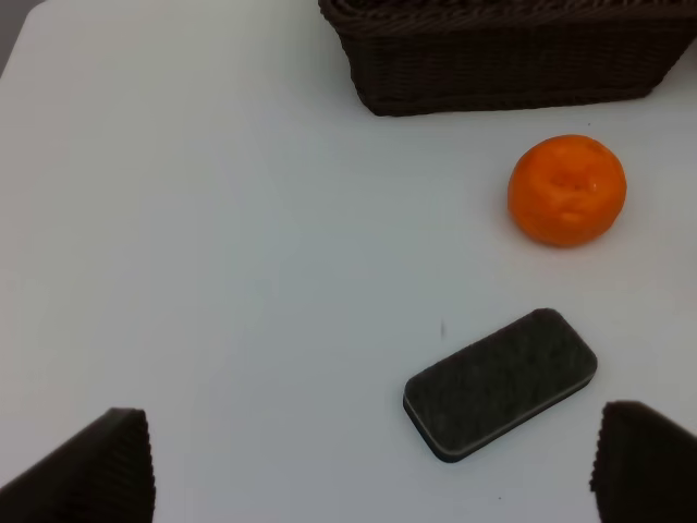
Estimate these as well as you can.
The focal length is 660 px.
what is distance of the wrinkled orange at (566, 191) to the camera
Measure in centimetres.
Answer: 42.0
Looking at the dark eraser at (501, 381), how wide is it (centimetres)?
Answer: 5.2
What gripper opening do I need for the wrinkled orange at (566, 191) (centimetres)?
Answer: 7.4
What's the real length of the dark eraser at (501, 381), longest dimension (centimetres)?
Answer: 11.4
What's the straight distance from the dark eraser at (501, 381) over to the wrinkled orange at (566, 191) (centimetres)?
Answer: 13.1
